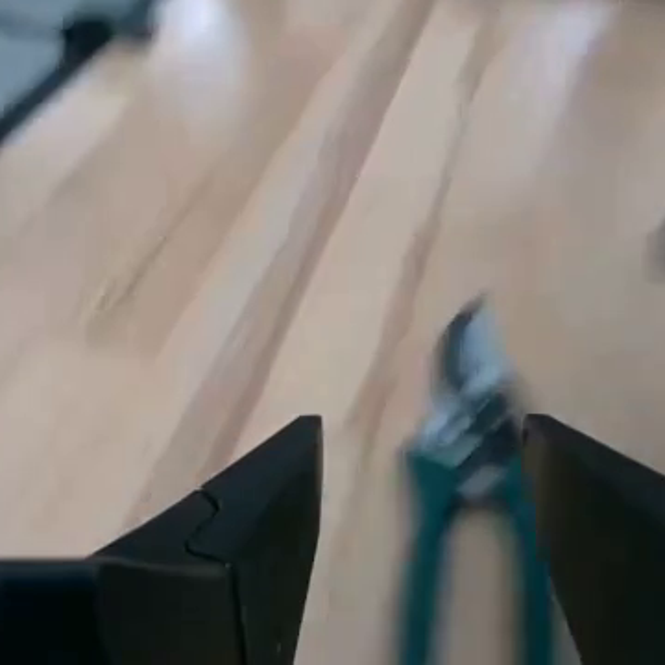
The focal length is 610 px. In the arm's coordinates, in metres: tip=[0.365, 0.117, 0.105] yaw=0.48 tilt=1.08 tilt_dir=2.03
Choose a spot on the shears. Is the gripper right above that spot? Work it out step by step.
Shears: at (479, 460)
Where the gripper would land: (388, 615)
Gap right in the image ≈ 0.032 m
Gap up in the image ≈ 0.049 m
Image right, in the arm's axes = (cos(yaw), sin(yaw)) = (cos(0.48), sin(0.48)) = (0.887, 0.462)
Image up, in the arm's axes = (-sin(yaw), cos(yaw)) = (-0.462, 0.887)
Move = gap right × image right + gap up × image up = 0.032 × (0.887, 0.462) + 0.049 × (-0.462, 0.887) = (0.006, 0.058) m
New position = tip + move = (0.365, 0.117) + (0.006, 0.058) = (0.371, 0.175) m
Distance to move = √(0.006² + 0.058²) = 0.058 m
Lined up (within 0.02 m)? 0.058 ≥ 0.02, so no
